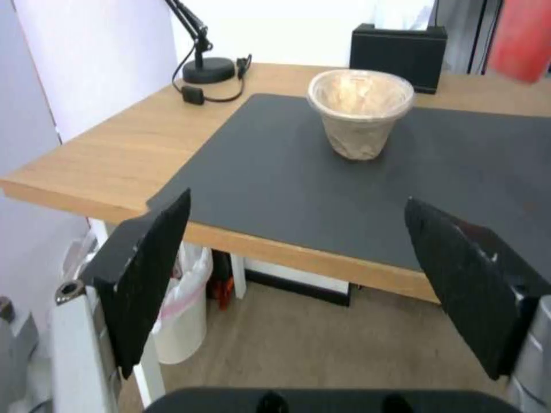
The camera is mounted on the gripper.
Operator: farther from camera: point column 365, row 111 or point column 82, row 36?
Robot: Point column 82, row 36
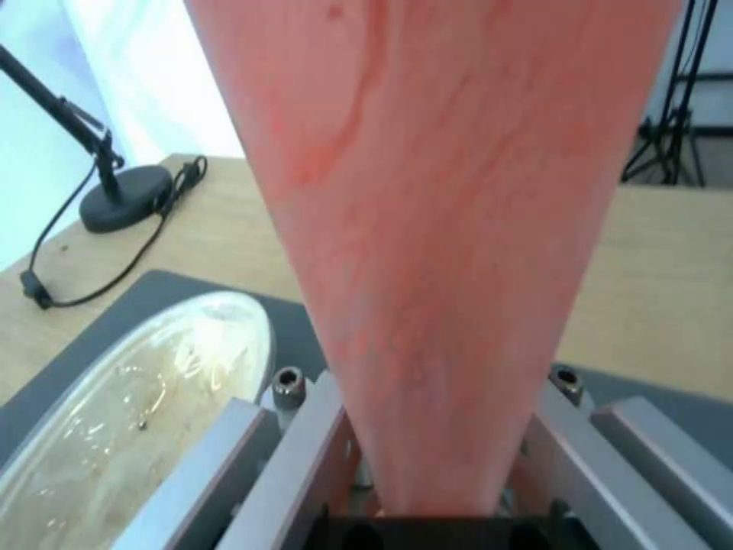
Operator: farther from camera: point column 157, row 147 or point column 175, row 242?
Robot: Point column 157, row 147
